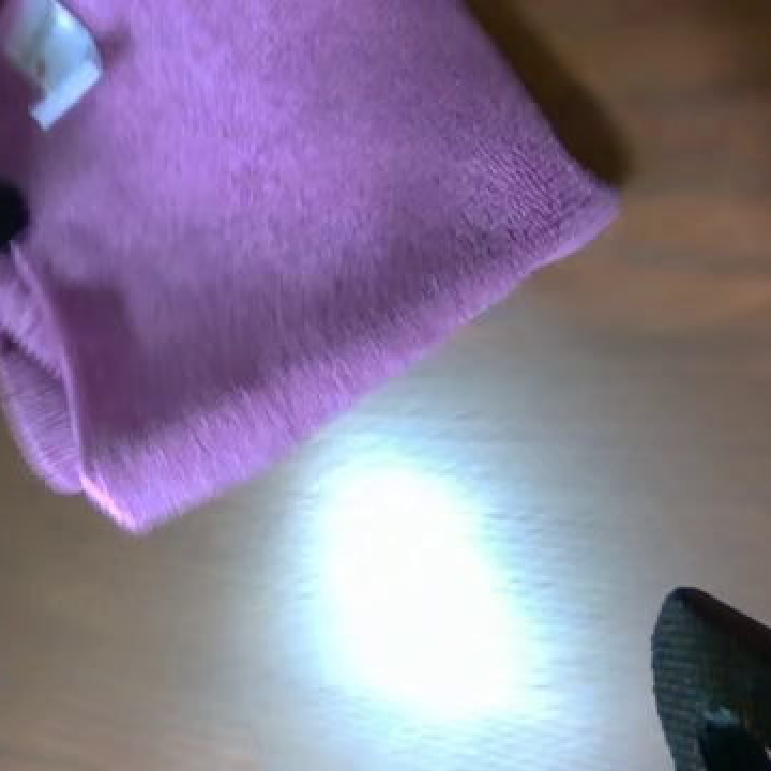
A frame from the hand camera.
how far to strafe and how far to raise or lower to aim at the cloth at (303, 185)
A) left by 3 millimeters, down by 44 millimeters
B) left by 3 millimeters, up by 44 millimeters
B
Tell me the distance between the camera and the cloth at (303, 185).
A) 293 millimeters
B) 172 millimeters
B
